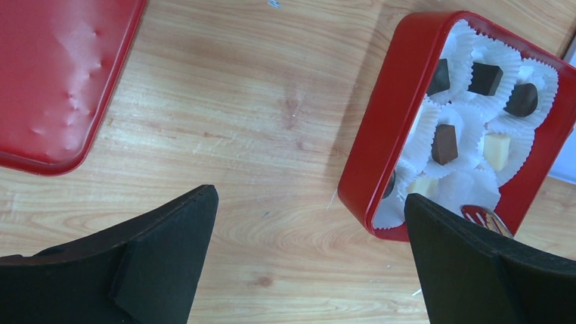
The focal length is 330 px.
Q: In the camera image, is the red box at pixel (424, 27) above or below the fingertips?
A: above
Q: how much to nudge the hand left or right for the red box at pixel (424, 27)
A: 8.1 centimeters right
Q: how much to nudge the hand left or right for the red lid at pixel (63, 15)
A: 15.0 centimeters left
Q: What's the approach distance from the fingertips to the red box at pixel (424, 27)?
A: about 14.5 centimeters
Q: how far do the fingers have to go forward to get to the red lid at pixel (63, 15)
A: about 10.4 centimeters
